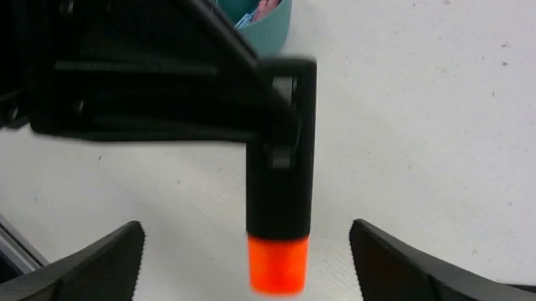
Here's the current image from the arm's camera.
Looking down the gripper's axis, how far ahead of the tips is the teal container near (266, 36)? ~27.3 cm
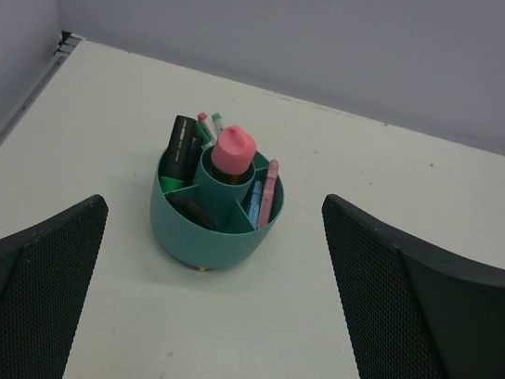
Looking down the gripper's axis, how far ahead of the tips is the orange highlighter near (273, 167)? ~19.5 cm
